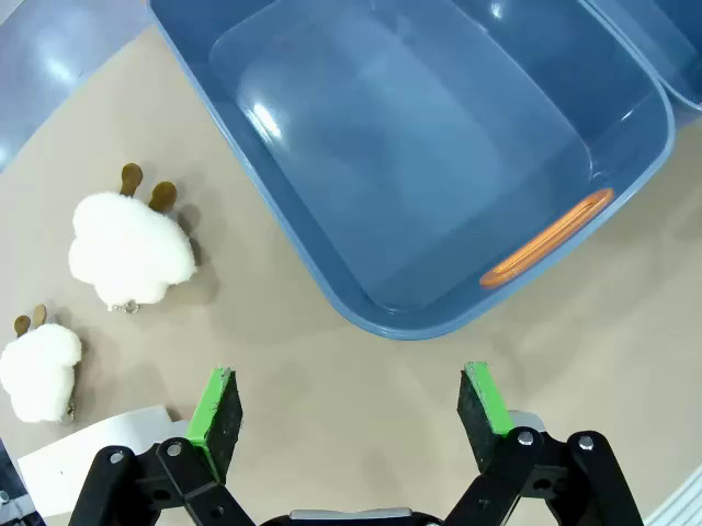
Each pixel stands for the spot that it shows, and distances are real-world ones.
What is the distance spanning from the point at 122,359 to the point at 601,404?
34.5cm

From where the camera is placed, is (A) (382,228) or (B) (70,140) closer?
(A) (382,228)

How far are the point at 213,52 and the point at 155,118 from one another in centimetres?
7.1

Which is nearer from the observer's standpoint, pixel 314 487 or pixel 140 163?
pixel 314 487

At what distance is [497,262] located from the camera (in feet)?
0.771

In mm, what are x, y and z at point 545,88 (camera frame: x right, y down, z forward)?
(139, -128, 239)

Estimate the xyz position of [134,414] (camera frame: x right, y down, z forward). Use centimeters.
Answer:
(-13.1, 8.8, 20.5)

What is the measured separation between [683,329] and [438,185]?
0.716ft

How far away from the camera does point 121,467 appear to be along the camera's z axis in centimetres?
8.2

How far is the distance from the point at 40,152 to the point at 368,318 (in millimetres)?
366

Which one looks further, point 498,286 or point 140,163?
point 140,163

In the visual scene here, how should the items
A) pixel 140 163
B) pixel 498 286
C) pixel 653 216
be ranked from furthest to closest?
pixel 140 163, pixel 653 216, pixel 498 286

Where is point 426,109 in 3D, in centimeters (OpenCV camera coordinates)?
(5.1, -10.9, 25.3)

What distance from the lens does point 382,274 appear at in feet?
0.798

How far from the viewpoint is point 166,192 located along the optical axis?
0.254 metres

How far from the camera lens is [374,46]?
0.262 metres

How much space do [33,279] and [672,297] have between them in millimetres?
526

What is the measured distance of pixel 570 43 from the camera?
18.7cm

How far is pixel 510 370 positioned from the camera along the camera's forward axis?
0.764 feet

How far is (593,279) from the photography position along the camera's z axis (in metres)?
0.233

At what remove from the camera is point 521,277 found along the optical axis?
14.7cm

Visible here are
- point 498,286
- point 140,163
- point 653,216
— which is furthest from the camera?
point 140,163

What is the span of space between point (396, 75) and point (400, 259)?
0.433ft
